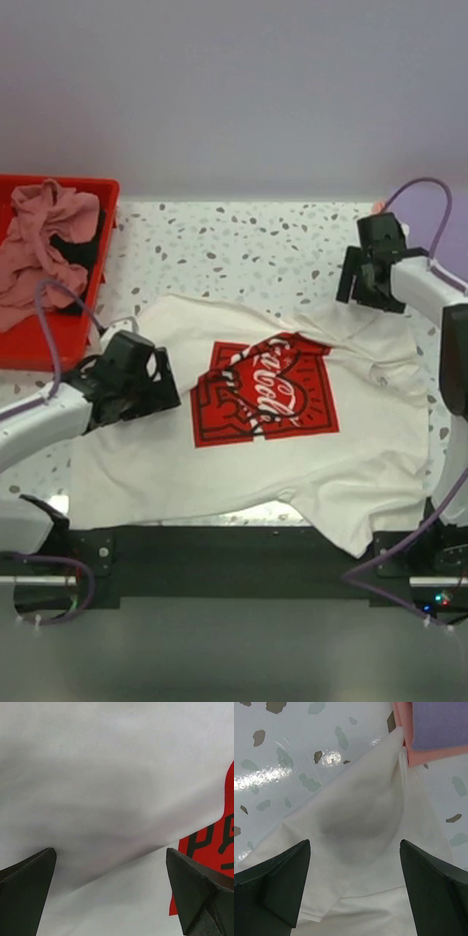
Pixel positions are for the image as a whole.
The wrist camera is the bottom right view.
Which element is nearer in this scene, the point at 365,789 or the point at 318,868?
the point at 365,789

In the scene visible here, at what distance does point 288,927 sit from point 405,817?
12.2 cm

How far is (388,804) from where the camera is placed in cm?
16.6

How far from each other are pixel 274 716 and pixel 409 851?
0.142 meters

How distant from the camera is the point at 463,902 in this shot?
0.061 metres

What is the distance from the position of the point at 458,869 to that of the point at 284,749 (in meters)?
0.148

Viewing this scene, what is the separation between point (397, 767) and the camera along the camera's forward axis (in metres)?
0.157

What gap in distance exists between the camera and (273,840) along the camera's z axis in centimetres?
17.9

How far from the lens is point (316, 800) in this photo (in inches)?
6.58

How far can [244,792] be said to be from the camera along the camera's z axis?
167 mm

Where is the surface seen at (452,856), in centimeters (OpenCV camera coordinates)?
(9.6, 3.6, 17.8)

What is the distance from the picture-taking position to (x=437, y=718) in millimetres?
108

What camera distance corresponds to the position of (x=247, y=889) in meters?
0.066

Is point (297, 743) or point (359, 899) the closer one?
point (297, 743)

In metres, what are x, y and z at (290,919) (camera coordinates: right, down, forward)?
(-0.034, 0.056, 0.106)

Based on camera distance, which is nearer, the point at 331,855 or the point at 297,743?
the point at 297,743

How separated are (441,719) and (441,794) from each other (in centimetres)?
7.0
